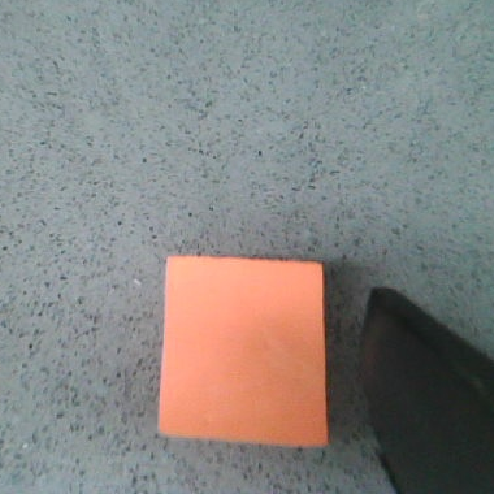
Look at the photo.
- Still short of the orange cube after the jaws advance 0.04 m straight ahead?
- yes
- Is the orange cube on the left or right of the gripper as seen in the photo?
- Pretty sure it's right.
